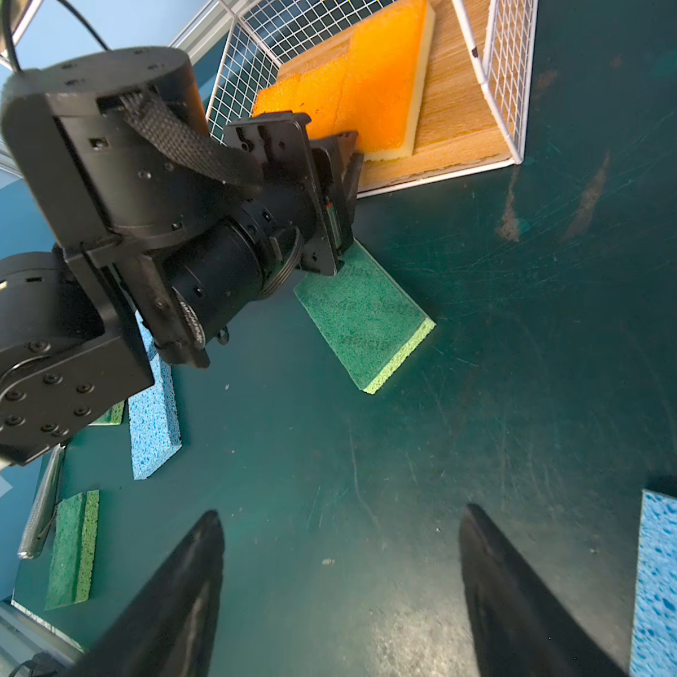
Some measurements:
how far left right up down to get on the orange sponge at <361, 92>
[A] 2 cm to the left, then 10 cm up
[B] 2 cm to the left, then 10 cm down
[C] 2 cm to the right, then 10 cm up
[D] 2 cm to the right, then 10 cm down

[C]

if the hand moves 10 cm straight ahead, does it still fall short of the green sponge at <373, 322>
[A] Yes
[B] No

[A]

What's the distance between the gripper's fingertips and the blue sponge at <151, 407>?
[A] 20 cm
[B] 30 cm
[C] 43 cm

[C]

Is the orange sponge at <361, 92> still farther away than 21 cm along the line the tool tip is pointing?
[A] Yes
[B] No

[A]

Is the green sponge at <373, 322> leftwards compared to the claw?
[A] Yes
[B] No

[B]

